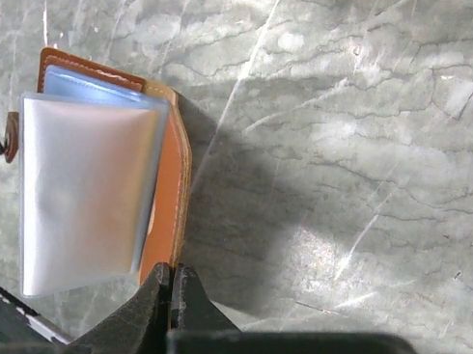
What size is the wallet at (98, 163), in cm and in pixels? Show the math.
Real size ≈ 10.5 cm
Edges: (86, 60), (113, 276)
Apparent size = √((113 - 86)² + (276 - 60)²) = 218 px
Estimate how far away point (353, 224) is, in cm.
16.0
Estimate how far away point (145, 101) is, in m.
0.19
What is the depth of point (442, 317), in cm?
14.8
